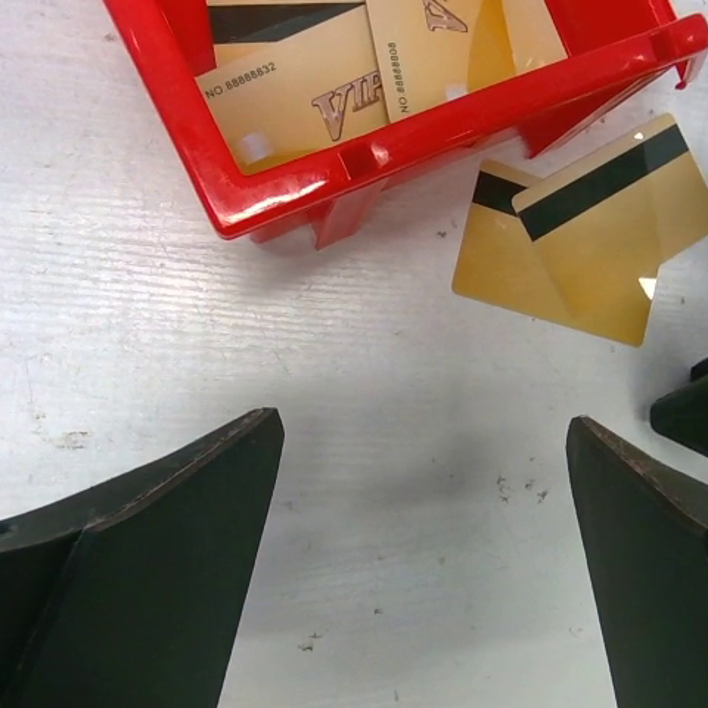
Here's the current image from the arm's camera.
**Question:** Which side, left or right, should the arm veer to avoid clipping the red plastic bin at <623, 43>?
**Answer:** Left.

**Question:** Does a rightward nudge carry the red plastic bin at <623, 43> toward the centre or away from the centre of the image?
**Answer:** Away from the centre.

